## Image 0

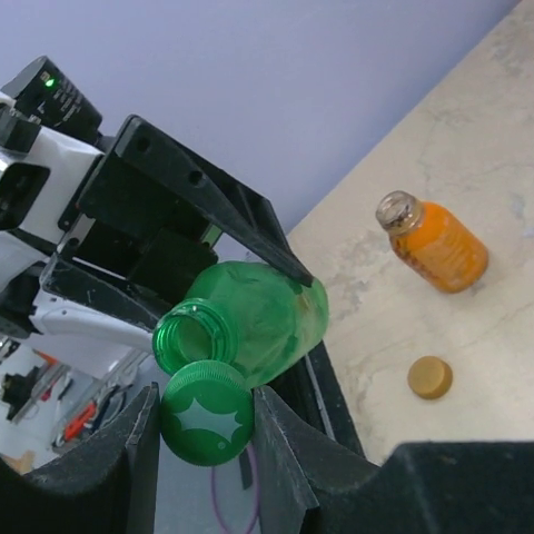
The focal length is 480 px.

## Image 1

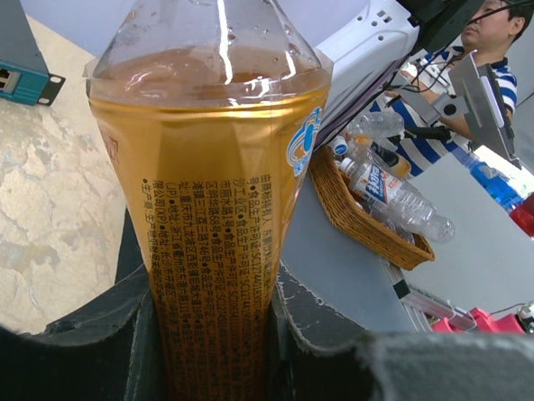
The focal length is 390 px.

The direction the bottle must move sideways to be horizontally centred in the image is left.
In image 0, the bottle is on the right.
